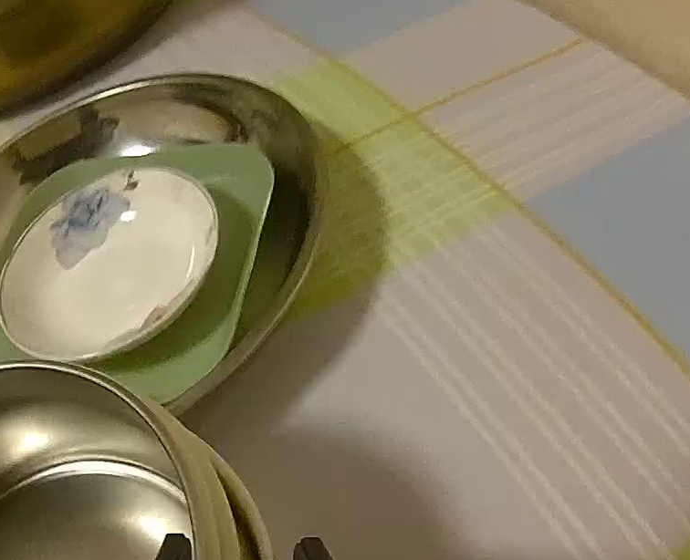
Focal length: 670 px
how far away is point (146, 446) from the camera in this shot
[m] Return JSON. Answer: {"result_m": 0.151}
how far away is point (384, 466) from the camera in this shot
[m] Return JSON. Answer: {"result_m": 0.224}
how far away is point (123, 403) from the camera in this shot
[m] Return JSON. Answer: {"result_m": 0.134}
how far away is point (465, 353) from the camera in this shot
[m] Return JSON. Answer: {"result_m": 0.245}
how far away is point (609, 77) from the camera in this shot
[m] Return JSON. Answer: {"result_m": 0.328}
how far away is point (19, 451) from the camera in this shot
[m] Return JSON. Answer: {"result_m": 0.154}
